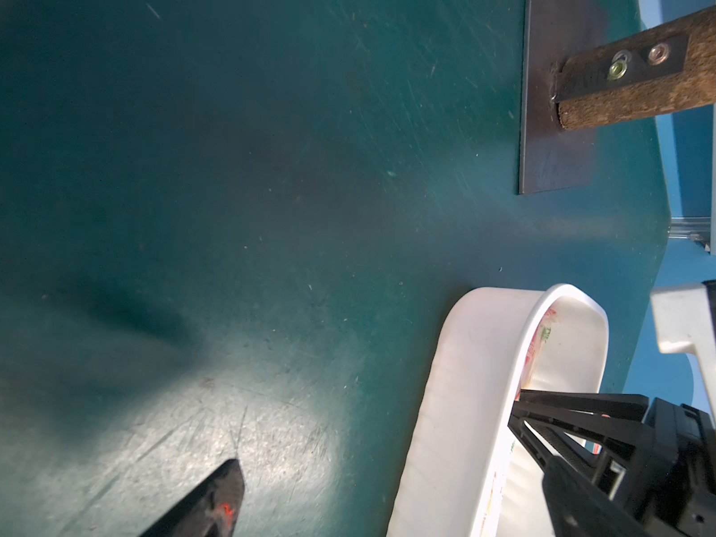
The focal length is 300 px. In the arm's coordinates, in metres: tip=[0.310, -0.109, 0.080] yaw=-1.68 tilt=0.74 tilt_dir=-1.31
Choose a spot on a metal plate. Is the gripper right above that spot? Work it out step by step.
Metal plate: at (551, 153)
Where the gripper would land: (306, 369)
Offset right in the picture ≈ 0.221 m
Offset up in the picture ≈ 0.113 m
Picture right, in the arm's axes = (cos(yaw), sin(yaw)) = (cos(-1.68), sin(-1.68)) = (-0.109, -0.994)
Picture up, in the arm's axes = (-sin(yaw), cos(yaw)) = (0.994, -0.109)
Move = offset right · picture right + offset up · picture up = 0.221 · (-0.109, -0.994) + 0.113 · (0.994, -0.109) = (0.088, -0.232) m
Target = tip + move = (0.310, -0.109) + (0.088, -0.232) = (0.398, -0.341) m
Distance to move = √(0.088² + (-0.232)²) = 0.248 m
Lined up (within 0.02 m)? 0.248 ≥ 0.02, so no
